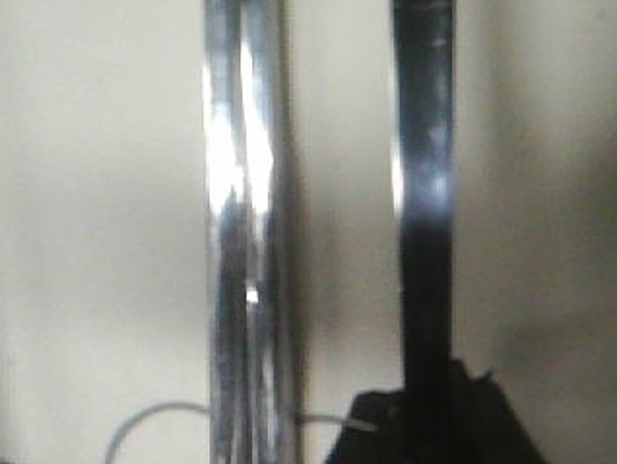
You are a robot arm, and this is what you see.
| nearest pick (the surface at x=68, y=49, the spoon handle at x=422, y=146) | spoon handle at x=422, y=146 |
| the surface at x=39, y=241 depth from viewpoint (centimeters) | 14.7 |
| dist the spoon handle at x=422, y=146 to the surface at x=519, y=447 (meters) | 0.033 |
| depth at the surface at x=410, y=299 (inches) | 4.3 |
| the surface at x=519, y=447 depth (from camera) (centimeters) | 9.5 |
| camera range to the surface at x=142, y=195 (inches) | 5.5 |
